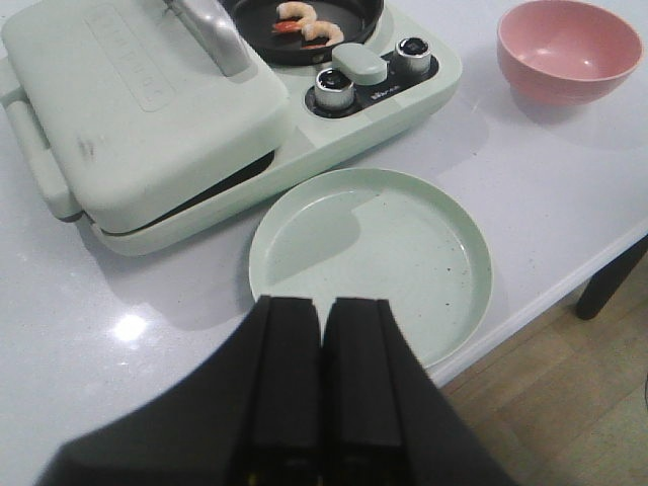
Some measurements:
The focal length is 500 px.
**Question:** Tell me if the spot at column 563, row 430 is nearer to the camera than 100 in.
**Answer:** Yes

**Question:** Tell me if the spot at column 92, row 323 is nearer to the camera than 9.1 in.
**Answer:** No

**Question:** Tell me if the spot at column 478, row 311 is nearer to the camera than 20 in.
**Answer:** Yes

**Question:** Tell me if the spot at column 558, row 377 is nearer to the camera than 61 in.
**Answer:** Yes

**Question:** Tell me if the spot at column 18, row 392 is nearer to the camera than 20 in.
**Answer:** Yes

